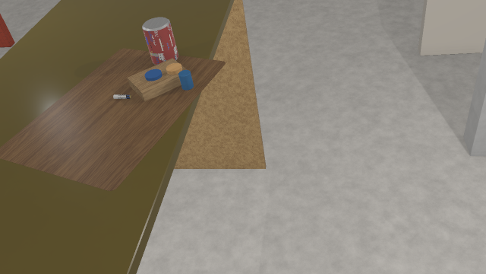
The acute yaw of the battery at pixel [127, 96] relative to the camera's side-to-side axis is 10°.
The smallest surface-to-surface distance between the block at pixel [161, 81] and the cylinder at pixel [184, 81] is 0.006 meters.
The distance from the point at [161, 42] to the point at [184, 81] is 0.154 meters.
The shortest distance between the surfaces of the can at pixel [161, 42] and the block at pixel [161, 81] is 0.017 meters.
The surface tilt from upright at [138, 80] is 90°.
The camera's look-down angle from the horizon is 39°.
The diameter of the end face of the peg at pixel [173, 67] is 0.040 meters.
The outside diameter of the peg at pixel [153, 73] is 0.043 meters.
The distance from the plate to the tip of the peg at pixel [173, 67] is 0.010 meters.
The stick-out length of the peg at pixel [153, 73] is 0.008 meters.
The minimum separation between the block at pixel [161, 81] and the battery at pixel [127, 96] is 0.017 meters.
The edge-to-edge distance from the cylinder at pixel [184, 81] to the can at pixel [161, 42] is 0.120 meters.
